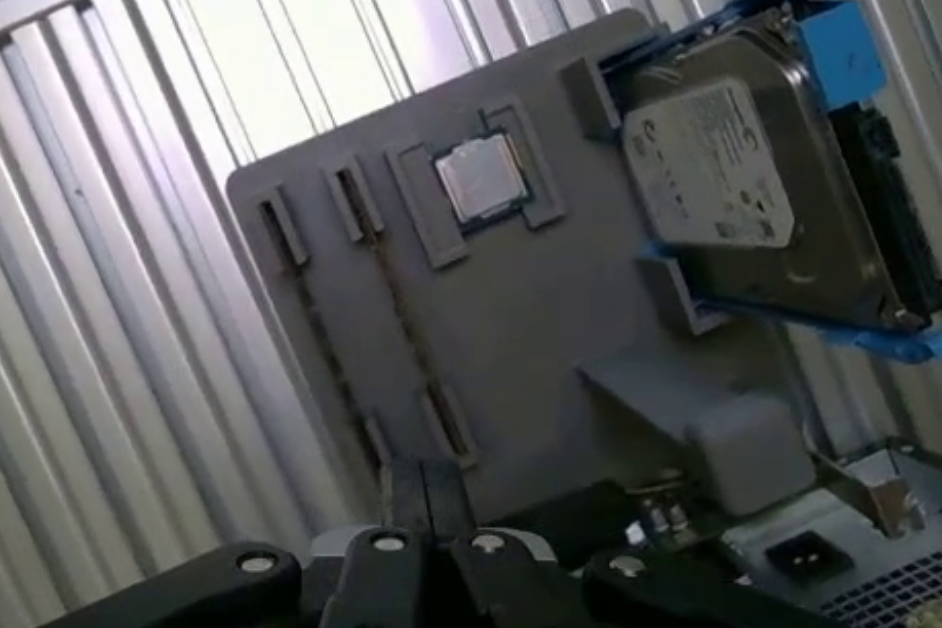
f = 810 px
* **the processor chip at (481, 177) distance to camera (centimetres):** 35.4
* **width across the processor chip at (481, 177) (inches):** 1.3
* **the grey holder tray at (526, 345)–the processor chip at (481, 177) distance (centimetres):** 8.0
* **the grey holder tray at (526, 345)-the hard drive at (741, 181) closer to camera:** hard drive
